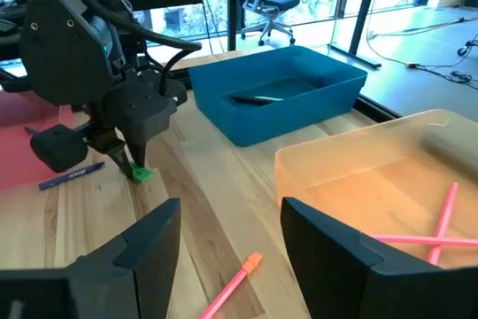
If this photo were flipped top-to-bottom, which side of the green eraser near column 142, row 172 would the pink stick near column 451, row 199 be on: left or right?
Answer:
Right.
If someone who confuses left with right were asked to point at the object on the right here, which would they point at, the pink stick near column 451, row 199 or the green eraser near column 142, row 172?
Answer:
The green eraser.
